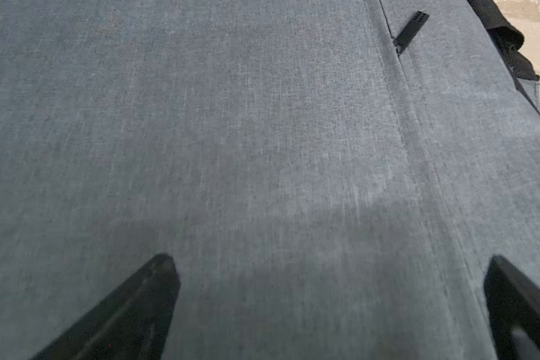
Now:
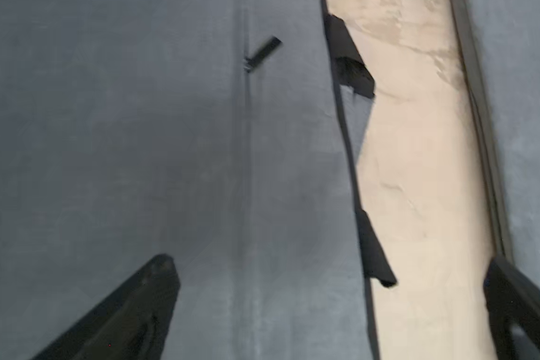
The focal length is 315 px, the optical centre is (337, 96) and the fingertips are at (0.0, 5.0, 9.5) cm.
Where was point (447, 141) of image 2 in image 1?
out of view
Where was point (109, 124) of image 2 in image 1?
[257, 121]
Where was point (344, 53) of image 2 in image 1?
[497, 23]
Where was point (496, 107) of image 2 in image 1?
out of view
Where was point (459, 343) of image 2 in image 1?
out of view
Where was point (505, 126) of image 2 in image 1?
out of view
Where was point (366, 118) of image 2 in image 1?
[537, 104]
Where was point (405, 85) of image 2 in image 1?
out of view
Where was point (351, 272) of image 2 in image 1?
out of view
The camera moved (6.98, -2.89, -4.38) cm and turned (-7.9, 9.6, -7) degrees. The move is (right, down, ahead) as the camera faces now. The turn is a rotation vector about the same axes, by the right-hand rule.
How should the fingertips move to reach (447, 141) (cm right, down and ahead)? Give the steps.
In image 1: out of view, so can't triangulate
Estimated depth ~ 28.5 cm
Right of the camera ~ 9.9 cm
Down from the camera ~ 3.9 cm
Offset = (right, down, depth) - fingertips = (9.9, 3.9, 28.5) - (0.0, 5.0, 9.5) = (9.9, -1.1, 19.0) cm
Would closing now pinch that exact spot? no
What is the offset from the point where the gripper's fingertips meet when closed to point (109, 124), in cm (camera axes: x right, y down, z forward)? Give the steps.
In image 1: (257, 121)
Lens distortion: small
Corrected for the turn = (257, 121) rotated by (7.9, -9.6, 7) degrees = (198, 64)
Disparity in x = 198 - 109 = 89 px
Pixels from centre = 198 - 337 = -139 px
Depth = (focal length * move right - pixels from centre * move ahead) / disparity = (315 * 6.98 - (-139) * (-4.38)) / 89 = (2198.7 - 608.82) / 89 = 1589.88 / 89 = 17.9 cm
Right of the camera = (x - centre x) * depth / focal length = (109 - 337) * 17.9 / 315 = -13.0 cm
Down from the camera = (y - centre y) * depth / focal length = (124 - 96) * 17.9 / 315 = 1.6 cm
Offset = (right, down, depth) - fingertips = (-13.0, 1.6, 17.9) - (0.0, 5.0, 9.5) = (-13.0, -3.4, 8.4) cm
Would closing now pinch that exact spot? no
